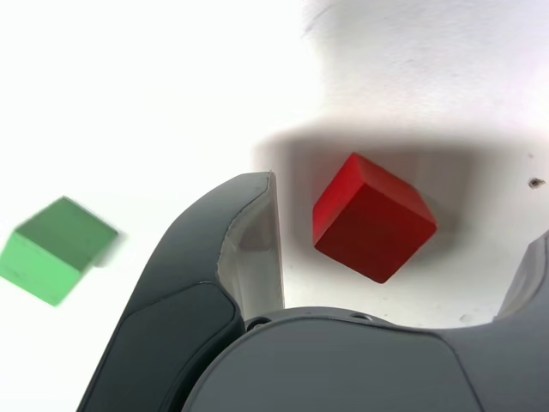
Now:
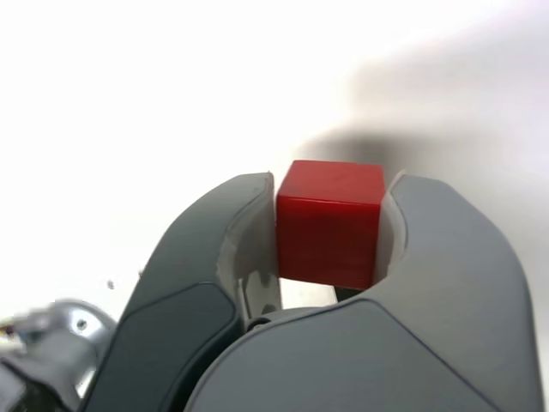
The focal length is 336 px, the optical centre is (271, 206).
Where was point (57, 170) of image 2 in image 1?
out of view
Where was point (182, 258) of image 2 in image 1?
on the gripper
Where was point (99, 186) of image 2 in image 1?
out of view
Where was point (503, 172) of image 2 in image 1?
out of view
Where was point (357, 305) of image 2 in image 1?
on the gripper
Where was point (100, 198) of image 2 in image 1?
out of view
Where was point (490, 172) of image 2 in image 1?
out of view
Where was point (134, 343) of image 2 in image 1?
on the gripper
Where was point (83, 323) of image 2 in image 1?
out of view
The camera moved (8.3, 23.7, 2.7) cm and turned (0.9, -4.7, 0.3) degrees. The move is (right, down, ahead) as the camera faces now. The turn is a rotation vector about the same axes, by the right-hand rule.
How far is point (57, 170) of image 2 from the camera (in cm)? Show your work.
Same point in image 1: out of view, so can't triangulate
Depth ≈ 29.8 cm
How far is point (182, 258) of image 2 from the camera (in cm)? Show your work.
Same point in image 1: it moves with the camera, so can't triangulate
Depth ≈ 8.2 cm
